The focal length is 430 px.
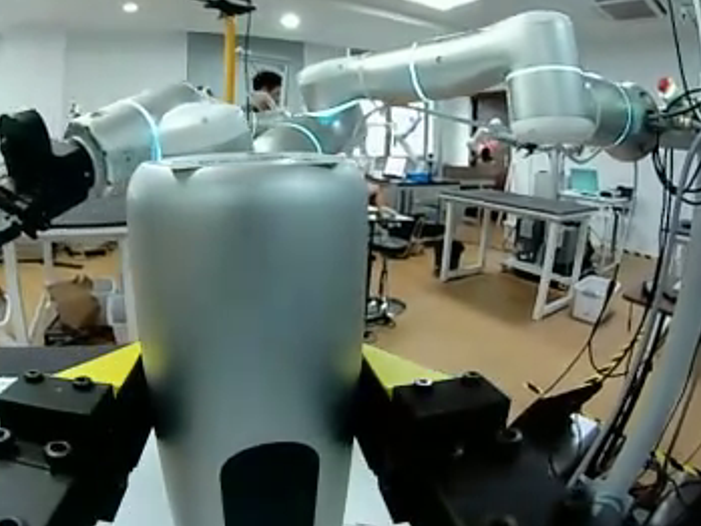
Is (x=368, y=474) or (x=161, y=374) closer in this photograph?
(x=161, y=374)

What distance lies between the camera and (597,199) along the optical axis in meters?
3.55

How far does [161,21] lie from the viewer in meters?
3.91

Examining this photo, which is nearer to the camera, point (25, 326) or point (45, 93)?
point (25, 326)

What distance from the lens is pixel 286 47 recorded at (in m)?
4.94

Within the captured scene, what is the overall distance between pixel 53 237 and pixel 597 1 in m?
4.77

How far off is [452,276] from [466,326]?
97.1 cm

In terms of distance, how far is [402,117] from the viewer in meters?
5.49

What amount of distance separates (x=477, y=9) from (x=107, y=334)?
4.62m

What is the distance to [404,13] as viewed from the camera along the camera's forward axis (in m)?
4.22

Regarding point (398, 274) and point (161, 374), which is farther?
point (398, 274)

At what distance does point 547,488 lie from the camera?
0.204 feet

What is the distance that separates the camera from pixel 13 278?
50.91 inches

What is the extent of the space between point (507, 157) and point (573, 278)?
366.0 cm

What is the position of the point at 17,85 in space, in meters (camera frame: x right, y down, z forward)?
(-3.768, -1.962, 3.435)

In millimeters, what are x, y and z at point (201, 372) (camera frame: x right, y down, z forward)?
(-29, 23, 80)

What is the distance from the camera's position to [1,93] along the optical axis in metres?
3.37

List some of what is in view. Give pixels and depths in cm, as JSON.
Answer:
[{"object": "probe", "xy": [250, 408], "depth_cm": 8.3}]
